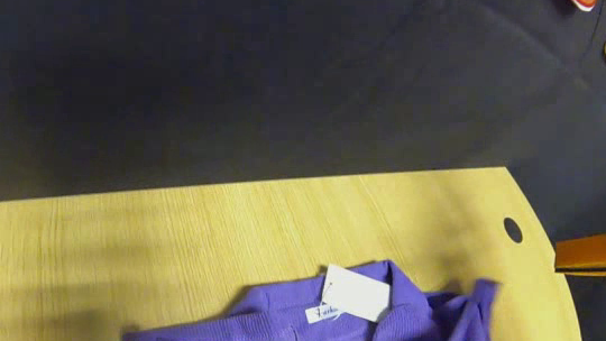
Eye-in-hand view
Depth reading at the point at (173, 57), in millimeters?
approx. 201 mm
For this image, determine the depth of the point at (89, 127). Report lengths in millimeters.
approx. 227 mm
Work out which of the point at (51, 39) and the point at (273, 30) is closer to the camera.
the point at (51, 39)
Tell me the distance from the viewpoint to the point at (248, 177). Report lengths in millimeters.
approx. 406 mm
